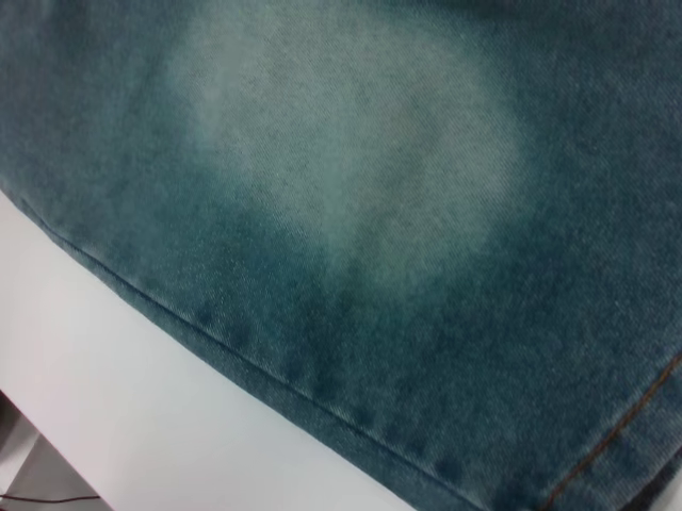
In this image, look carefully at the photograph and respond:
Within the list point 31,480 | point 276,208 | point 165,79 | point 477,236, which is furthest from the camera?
point 31,480

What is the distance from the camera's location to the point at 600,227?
206 mm

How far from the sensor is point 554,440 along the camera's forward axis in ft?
0.669

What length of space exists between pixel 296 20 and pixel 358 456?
0.594 ft

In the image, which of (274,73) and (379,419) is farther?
(274,73)

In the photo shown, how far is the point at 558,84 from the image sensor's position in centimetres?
21.8

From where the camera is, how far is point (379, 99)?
25.3cm

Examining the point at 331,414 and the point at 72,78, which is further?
the point at 72,78

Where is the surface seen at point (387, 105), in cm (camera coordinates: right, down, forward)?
(1.6, -5.9, 25.1)

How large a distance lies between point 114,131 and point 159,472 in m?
0.169

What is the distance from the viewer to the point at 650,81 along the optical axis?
20.4cm

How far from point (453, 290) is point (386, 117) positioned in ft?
0.240

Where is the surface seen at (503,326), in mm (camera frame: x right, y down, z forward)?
(52, 23, 217)

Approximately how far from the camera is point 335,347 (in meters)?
0.249

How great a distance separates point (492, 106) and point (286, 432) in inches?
5.83

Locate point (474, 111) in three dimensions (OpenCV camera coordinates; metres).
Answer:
(0.046, -0.052, 0.232)

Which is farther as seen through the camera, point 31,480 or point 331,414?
point 31,480

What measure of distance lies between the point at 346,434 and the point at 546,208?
10.9cm

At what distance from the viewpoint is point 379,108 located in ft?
0.828

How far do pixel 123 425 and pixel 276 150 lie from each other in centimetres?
14.9

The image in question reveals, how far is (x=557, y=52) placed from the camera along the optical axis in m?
0.219

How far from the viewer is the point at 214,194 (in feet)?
0.954

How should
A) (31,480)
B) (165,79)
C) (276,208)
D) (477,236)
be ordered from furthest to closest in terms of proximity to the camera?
1. (31,480)
2. (165,79)
3. (276,208)
4. (477,236)
